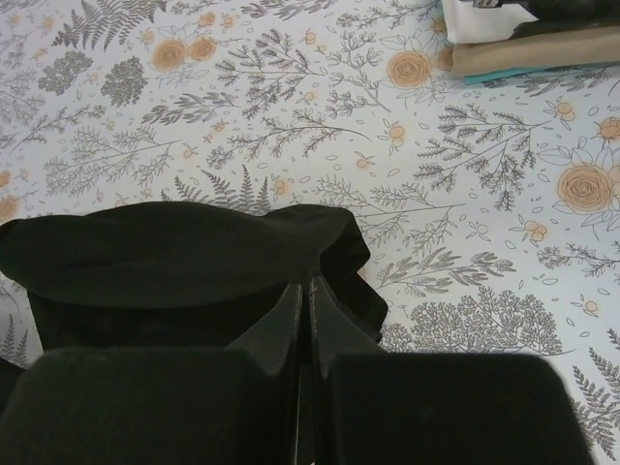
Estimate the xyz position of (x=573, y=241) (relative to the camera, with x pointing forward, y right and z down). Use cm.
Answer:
(29.1, 20.3, 0.4)

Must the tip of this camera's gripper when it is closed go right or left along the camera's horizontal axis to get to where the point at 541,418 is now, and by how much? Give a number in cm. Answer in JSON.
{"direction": "right", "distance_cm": 2.0}

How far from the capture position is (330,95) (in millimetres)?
365

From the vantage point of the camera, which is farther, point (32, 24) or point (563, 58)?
point (32, 24)

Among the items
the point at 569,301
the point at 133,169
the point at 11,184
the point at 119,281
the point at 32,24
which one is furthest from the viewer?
the point at 32,24

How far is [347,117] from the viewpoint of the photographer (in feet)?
1.169

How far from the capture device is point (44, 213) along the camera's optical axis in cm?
40.6

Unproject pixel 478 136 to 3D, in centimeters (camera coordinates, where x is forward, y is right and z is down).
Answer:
(32.6, 14.5, -8.7)

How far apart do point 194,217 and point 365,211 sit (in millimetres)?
147

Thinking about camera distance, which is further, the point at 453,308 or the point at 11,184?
the point at 11,184

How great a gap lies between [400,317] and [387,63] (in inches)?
9.30

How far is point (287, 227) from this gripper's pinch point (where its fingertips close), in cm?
17.0

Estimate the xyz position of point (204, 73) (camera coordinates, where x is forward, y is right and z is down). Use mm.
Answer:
(404, -113, -175)

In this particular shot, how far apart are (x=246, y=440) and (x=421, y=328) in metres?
0.282

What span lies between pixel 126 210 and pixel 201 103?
0.136m

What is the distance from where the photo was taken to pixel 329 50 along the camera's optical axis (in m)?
0.377

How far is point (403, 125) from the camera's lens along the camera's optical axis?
343 mm

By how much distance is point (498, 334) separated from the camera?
28.7 centimetres

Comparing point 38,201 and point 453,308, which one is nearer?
point 453,308

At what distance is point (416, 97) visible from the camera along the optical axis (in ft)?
1.137

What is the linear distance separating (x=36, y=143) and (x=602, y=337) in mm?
578

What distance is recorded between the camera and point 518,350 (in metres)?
0.282

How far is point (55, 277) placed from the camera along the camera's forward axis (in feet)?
1.081

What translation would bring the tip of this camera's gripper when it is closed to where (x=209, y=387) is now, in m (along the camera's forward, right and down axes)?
(-0.117, -0.007, -0.006)

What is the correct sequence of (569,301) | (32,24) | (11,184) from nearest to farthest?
(569,301), (11,184), (32,24)

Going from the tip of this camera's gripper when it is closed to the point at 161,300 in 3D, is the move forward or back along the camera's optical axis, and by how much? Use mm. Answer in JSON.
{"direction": "forward", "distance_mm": 158}

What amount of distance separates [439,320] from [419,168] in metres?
0.130
